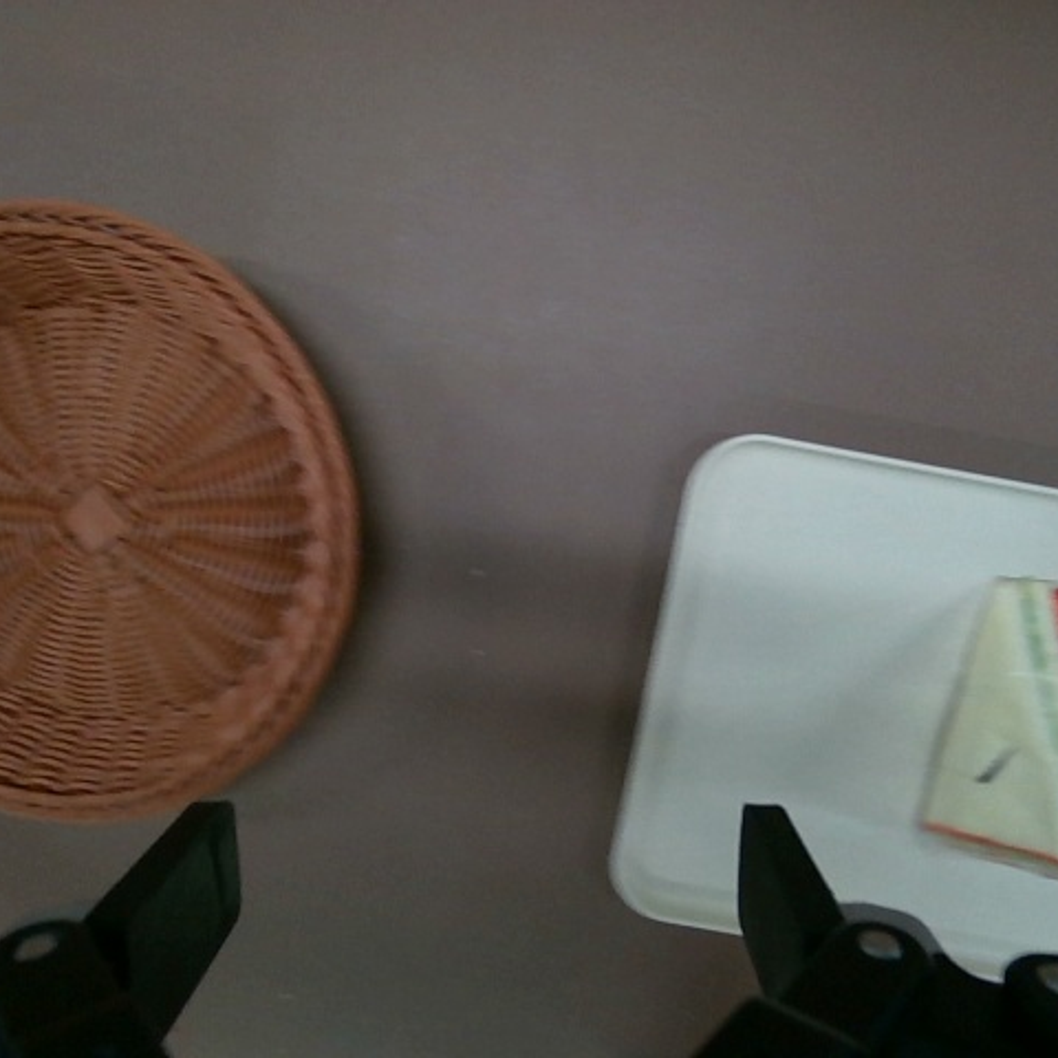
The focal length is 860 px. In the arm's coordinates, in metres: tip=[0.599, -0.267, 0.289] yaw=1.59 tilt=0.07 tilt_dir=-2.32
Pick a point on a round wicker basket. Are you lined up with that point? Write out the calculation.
Round wicker basket: pixel (104, 501)
Where the gripper would land: (560, 576)
Gap right in the picture ≈ -0.232 m
Gap up in the picture ≈ 0.041 m
Picture right, in the arm's axes = (cos(yaw), sin(yaw)) = (cos(1.59), sin(1.59)) = (-0.019, 1.000)
Picture up, in the arm's axes = (-sin(yaw), cos(yaw)) = (-1.000, -0.019)
Move = gap right × picture right + gap up × picture up = -0.232 × (-0.019, 1.000) + 0.041 × (-1.000, -0.019) = (-0.037, -0.233) m
Target = tip + move = (0.599, -0.267) + (-0.037, -0.233) = (0.562, -0.500) m
Distance to move = √((-0.037)² + (-0.233)²) = 0.236 m
Lined up (within 0.02 m)? 0.236 ≥ 0.02, so no
